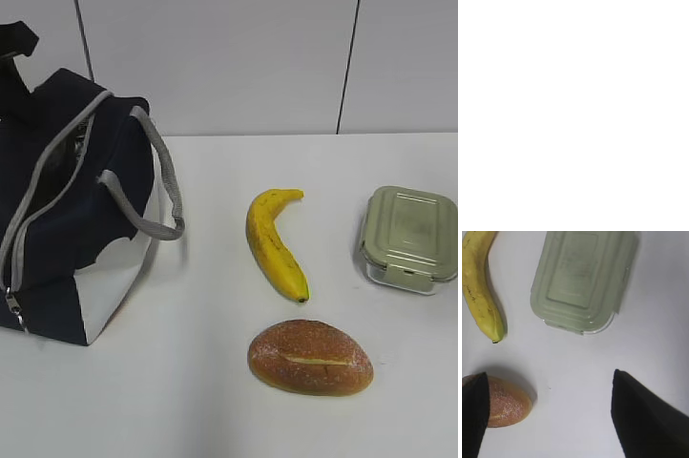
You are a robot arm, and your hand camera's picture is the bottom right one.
> Give me the side offset to the banana @ x=479, y=287, measured from the fingertips. Report lengths in inches. No need to be exact.
Left 4 inches.
> Report the bread @ x=509, y=404's offset above or below the gripper's aim line in the gripper's own frame. Report lengths in inches. No need to be exact.
Down 5 inches.
> You're trying to reach the bread @ x=509, y=404. Move left or right?
Left.
> Report the distance the banana @ x=479, y=287 lies ahead of the fingertips along the gripper's heading. Report lengths in inches. No need to be exact.
About 10 inches.
